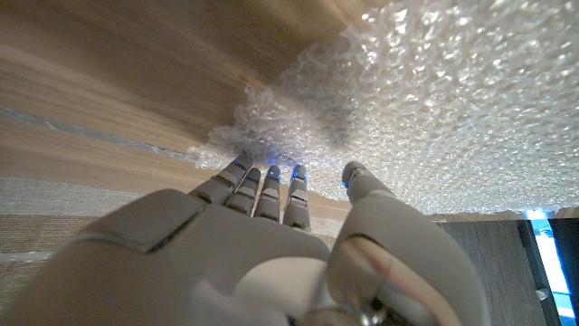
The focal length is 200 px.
Operator: What distance separates the surface at 55,42 from the camera? [inches] Return JSON.
Robot: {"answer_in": 3.1}
Operator: The surface at 72,41 is how far from the surface at 158,18? [inches] Return JSON.
Robot: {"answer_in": 1.6}
Operator: Need depth of the surface at 297,34 from the camera. [inches] Return JSON.
Robot: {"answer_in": 2.9}
Operator: In the actual world, the surface at 297,34 is how far from the surface at 302,52? [inches] Return JSON.
Robot: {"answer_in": 0.3}
Operator: Tell me the distance from the viewpoint to the surface at 158,18. [inches] Return JSON.
Robot: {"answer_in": 2.7}
